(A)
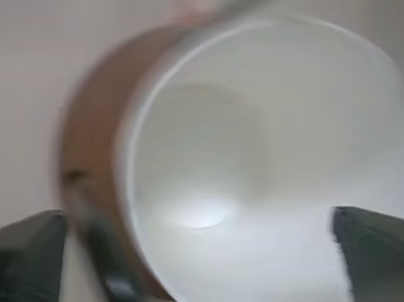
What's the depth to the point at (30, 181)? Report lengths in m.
0.202
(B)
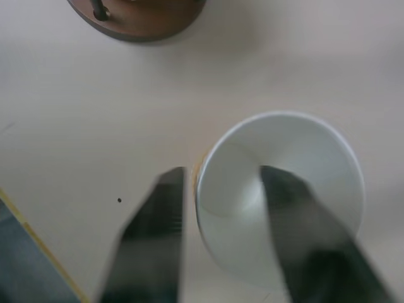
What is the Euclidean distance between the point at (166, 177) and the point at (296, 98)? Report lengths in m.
0.149
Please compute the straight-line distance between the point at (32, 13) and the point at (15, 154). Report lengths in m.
0.095
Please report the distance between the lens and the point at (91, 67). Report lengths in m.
0.171
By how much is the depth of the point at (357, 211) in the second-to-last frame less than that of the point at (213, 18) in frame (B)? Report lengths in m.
0.082
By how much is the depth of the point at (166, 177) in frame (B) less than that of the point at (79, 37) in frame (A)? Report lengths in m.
0.121
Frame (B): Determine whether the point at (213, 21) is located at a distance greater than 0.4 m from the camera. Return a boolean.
false
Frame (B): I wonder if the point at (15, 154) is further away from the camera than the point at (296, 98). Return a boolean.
false
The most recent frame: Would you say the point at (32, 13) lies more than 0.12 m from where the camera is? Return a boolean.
true
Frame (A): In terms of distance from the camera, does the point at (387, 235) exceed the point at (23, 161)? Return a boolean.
false
